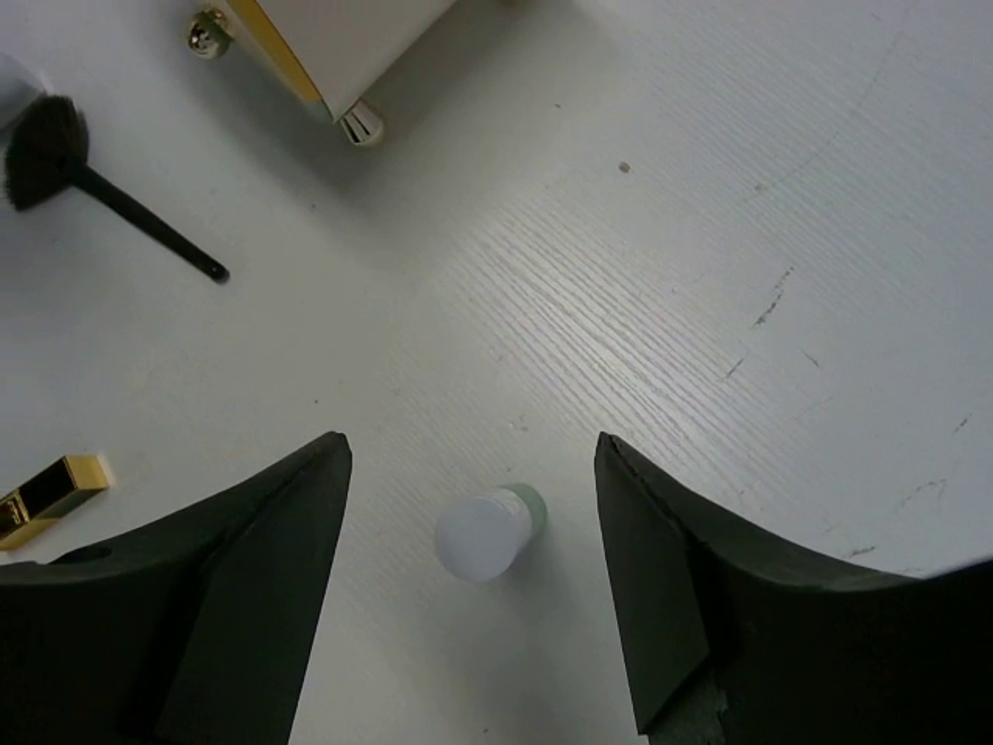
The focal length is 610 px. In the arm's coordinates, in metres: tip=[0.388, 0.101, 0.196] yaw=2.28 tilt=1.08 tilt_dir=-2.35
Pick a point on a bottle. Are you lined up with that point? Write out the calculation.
Bottle: pixel (484, 531)
Where the gripper would land if lowered vertically: (536, 473)
Error right in the image ≈ -0.008 m
Error up in the image ≈ -0.023 m
Image right, in the arm's axes = (cos(yaw), sin(yaw)) = (cos(2.28), sin(2.28)) = (-0.651, 0.759)
Image up, in the arm's axes = (-sin(yaw), cos(yaw)) = (-0.759, -0.651)
Move = error right × image right + error up × image up = -0.008 × (-0.651, 0.759) + (-0.023) × (-0.759, -0.651) = (0.023, 0.009) m
Target = tip + move = (0.388, 0.101) + (0.023, 0.009) = (0.411, 0.110) m
Distance to move = √(0.023² + 0.009²) = 0.025 m
Lined up (within 0.02 m)? 0.025 ≥ 0.02, so no
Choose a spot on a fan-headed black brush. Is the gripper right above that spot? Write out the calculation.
Fan-headed black brush: pixel (50, 140)
Where the gripper would land if lowered vertically: (536, 473)
Error right in the image ≈ -0.318 m
Error up in the image ≈ 0.214 m
Image right, in the arm's axes = (cos(yaw), sin(yaw)) = (cos(2.28), sin(2.28)) = (-0.651, 0.759)
Image up, in the arm's axes = (-sin(yaw), cos(yaw)) = (-0.759, -0.651)
Move = error right × image right + error up × image up = -0.318 × (-0.651, 0.759) + 0.214 × (-0.759, -0.651) = (0.045, -0.381) m
Target = tip + move = (0.388, 0.101) + (0.045, -0.381) = (0.433, -0.280) m
Distance to move = √(0.045² + (-0.381)²) = 0.384 m
Lined up (within 0.02 m)? 0.384 ≥ 0.02, so no
